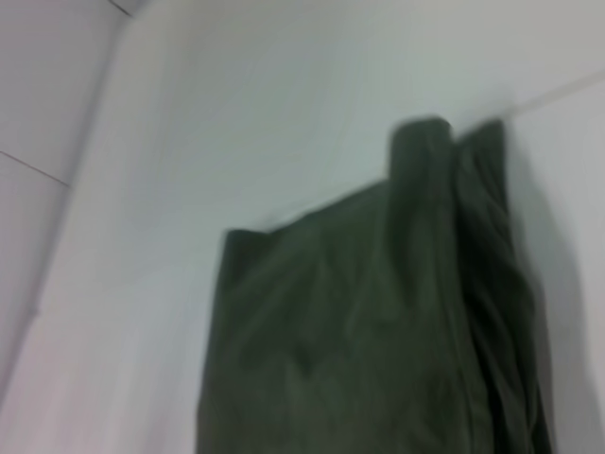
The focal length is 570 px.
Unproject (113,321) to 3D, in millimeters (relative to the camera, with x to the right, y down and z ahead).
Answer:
(-217, 102, 644)

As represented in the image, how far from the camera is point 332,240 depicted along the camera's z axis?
1.428ft

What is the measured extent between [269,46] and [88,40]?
0.547 meters

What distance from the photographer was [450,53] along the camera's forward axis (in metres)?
0.426

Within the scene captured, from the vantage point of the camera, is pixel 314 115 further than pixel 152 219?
No

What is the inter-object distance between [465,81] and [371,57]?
4.61 inches

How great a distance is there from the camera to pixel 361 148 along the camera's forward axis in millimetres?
456

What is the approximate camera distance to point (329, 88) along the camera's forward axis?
523mm

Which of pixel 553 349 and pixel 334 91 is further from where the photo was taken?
pixel 334 91

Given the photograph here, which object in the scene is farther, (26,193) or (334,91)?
(26,193)

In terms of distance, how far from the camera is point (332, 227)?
17.40 inches

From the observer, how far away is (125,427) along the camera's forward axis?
0.540 metres

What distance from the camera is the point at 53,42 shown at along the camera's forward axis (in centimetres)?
98.8

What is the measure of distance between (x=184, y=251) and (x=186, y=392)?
0.157 m

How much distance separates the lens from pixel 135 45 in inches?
39.71

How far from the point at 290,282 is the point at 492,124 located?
0.613ft

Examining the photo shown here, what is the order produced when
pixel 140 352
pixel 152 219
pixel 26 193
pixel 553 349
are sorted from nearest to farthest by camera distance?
pixel 553 349
pixel 140 352
pixel 152 219
pixel 26 193

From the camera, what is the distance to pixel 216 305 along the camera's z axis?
19.75 inches

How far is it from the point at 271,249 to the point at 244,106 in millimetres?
212

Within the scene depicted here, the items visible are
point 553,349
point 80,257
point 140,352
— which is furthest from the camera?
point 80,257

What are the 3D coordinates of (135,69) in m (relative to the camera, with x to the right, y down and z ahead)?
(-0.285, -0.265, 0.954)

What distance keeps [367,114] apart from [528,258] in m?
0.201

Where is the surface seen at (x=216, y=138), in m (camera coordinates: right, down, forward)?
(-0.103, -0.102, 0.644)
